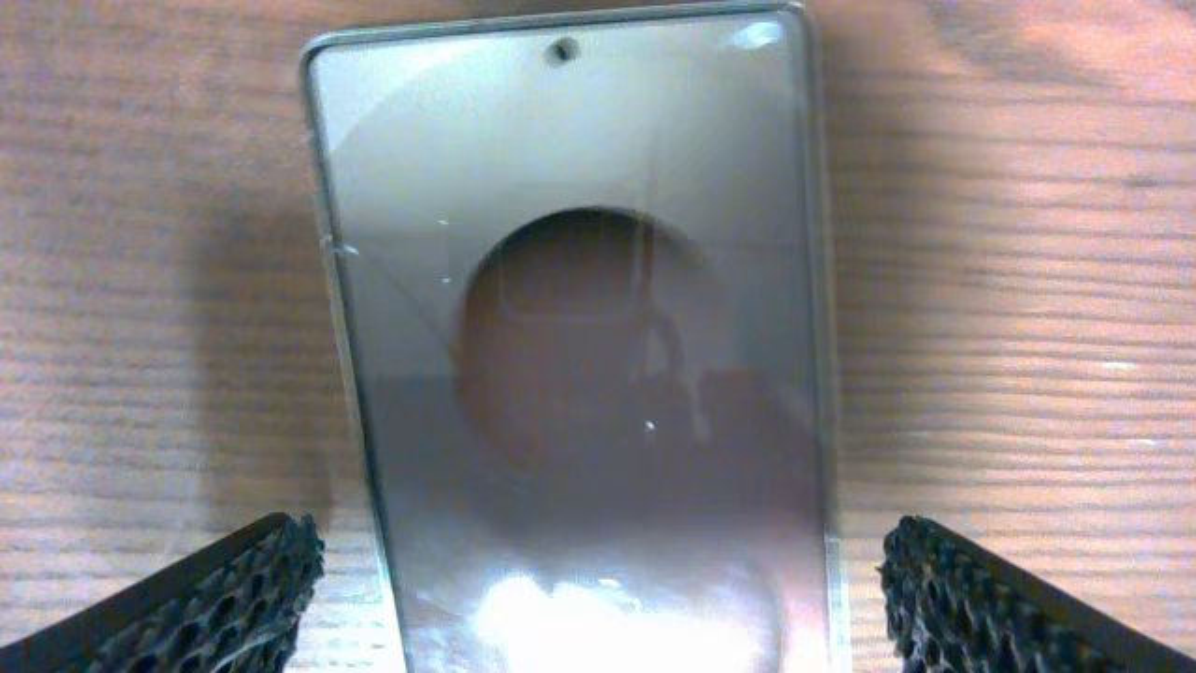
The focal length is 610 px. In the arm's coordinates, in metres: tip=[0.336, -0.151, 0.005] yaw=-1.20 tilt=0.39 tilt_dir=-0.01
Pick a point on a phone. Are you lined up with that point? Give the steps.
Phone: pixel (582, 318)
Spot straight below the gripper: (585, 518)
Offset right in the picture: about -0.001 m
Offset up in the picture: about 0.037 m
Picture right, in the arm's axes = (cos(yaw), sin(yaw)) = (cos(-1.20), sin(-1.20)) = (0.362, -0.932)
Picture up, in the arm's axes = (-sin(yaw), cos(yaw)) = (0.932, 0.362)
Move = offset right * picture right + offset up * picture up = -0.001 * (0.362, -0.932) + 0.037 * (0.932, 0.362) = (0.034, 0.014) m
New position = tip + move = (0.336, -0.151) + (0.034, 0.014) = (0.370, -0.137) m
Length of the move = sqrt(0.034^2 + 0.014^2) = 0.037 m
Lined up (within 0.02 m)? 0.037 >= 0.02, so no
